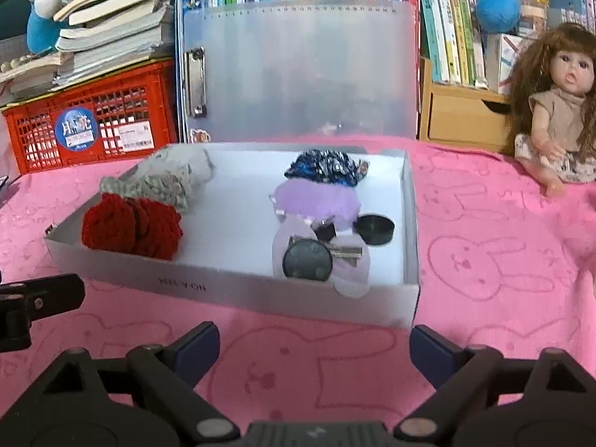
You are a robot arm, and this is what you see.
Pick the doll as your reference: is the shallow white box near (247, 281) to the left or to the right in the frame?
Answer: Left
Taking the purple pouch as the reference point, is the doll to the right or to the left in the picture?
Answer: Right
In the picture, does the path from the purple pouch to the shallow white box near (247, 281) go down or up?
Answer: Down
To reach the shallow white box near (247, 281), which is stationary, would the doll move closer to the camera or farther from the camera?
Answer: Closer
